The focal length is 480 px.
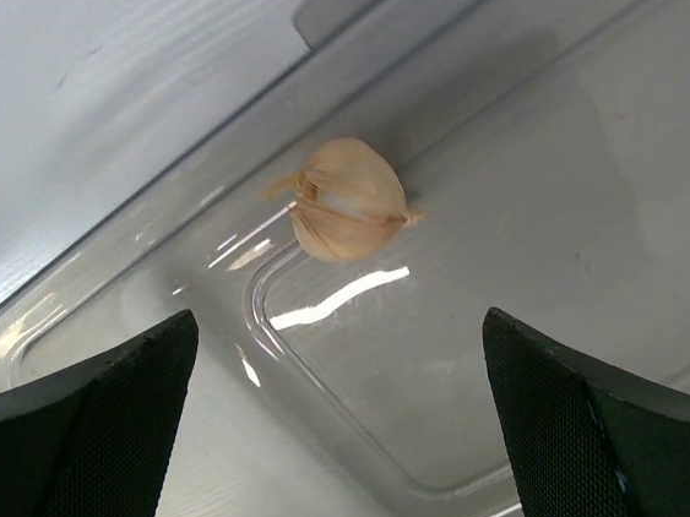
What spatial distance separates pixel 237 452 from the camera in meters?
0.287

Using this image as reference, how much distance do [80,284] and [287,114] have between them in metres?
0.138

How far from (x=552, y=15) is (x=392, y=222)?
111mm

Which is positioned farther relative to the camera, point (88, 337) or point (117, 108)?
point (88, 337)

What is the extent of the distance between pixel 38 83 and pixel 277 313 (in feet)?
0.495

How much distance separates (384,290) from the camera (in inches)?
9.79

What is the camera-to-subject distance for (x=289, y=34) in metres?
0.201

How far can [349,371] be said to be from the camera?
26.7 cm

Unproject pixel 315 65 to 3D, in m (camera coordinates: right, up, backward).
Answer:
(-0.013, 0.083, -0.206)

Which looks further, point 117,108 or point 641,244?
point 641,244

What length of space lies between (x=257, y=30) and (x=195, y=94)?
3.9cm

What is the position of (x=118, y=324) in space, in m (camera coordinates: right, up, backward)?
(-0.121, -0.035, -0.253)

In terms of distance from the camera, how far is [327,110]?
0.214 meters

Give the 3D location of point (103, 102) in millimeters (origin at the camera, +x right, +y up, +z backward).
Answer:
(-107, 69, -212)

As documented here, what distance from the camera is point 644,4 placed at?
0.200 metres

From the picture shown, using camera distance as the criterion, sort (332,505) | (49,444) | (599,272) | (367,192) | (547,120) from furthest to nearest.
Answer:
(332,505) → (599,272) → (547,120) → (367,192) → (49,444)

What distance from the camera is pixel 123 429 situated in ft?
0.333

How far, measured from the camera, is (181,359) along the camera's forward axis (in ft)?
0.454

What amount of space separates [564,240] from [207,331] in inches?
7.50

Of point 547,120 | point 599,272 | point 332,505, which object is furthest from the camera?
point 332,505

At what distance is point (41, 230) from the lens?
23.3cm

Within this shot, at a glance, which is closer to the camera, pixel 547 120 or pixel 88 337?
pixel 547 120

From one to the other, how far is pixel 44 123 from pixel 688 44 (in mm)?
285
